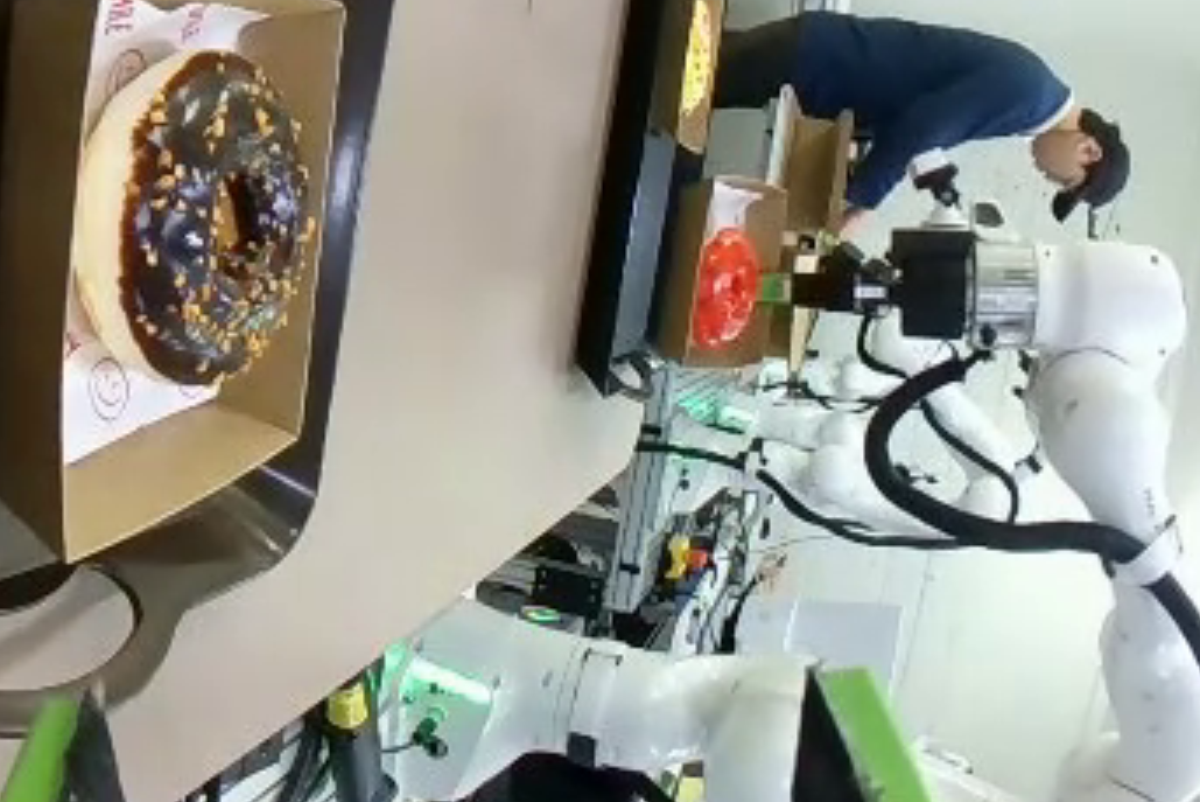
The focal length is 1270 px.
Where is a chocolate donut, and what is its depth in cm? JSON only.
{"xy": [197, 222], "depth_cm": 32.6}
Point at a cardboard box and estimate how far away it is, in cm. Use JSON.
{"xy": [166, 467], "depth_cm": 35.6}
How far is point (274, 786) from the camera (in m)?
0.876
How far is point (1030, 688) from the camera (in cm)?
375.6
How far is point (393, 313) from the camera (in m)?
0.572
